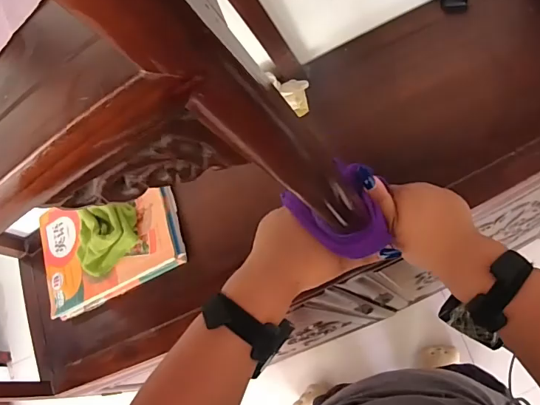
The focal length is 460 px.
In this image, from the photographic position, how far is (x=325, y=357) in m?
1.431

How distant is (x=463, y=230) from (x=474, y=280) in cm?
4.3

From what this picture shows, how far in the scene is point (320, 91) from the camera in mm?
617

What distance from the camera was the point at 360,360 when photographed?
52.92 inches

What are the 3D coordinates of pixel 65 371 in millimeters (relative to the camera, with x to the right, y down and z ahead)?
(-336, 273, 651)

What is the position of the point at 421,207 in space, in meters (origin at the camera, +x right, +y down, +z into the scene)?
(0.134, 0.005, 0.388)

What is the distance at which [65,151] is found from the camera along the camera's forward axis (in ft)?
0.508

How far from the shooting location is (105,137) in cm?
15.8

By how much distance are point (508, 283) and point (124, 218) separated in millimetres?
494

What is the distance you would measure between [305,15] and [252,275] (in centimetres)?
34.4

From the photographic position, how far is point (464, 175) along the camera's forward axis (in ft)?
1.644

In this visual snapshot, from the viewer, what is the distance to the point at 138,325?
62.6cm

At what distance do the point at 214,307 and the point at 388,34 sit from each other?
443mm

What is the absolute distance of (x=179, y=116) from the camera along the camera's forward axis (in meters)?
0.172

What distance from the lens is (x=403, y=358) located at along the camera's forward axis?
1.222m

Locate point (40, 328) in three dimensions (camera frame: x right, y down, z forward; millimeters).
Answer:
(-404, 218, 700)
